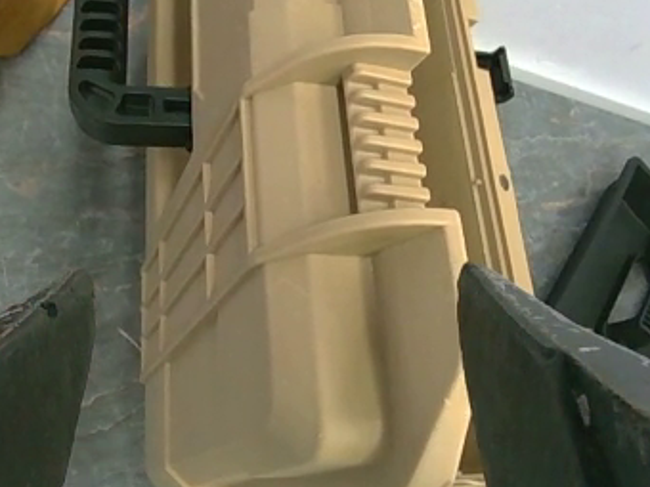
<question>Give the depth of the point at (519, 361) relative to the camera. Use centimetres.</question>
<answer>11.3 centimetres</answer>
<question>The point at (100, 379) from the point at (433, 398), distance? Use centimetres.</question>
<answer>41.9 centimetres</answer>
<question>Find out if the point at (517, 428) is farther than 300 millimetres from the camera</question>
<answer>No</answer>
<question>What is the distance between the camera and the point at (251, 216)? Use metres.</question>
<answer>0.218 metres</answer>
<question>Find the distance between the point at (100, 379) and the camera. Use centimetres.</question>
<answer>55.5 centimetres</answer>
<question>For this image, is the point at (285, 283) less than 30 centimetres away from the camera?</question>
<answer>Yes</answer>
